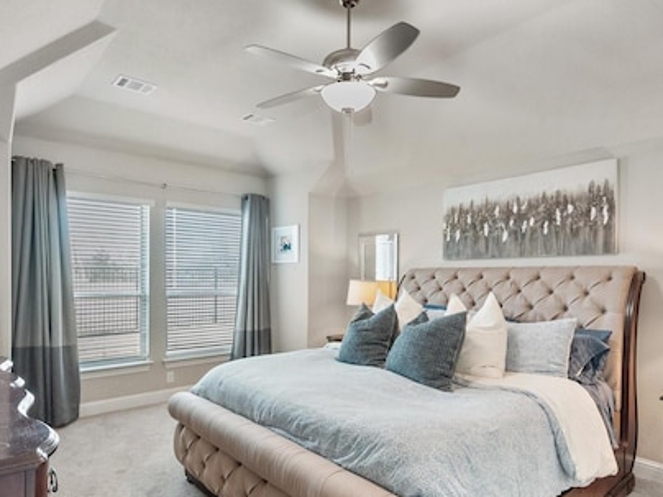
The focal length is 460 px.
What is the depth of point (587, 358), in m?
2.928
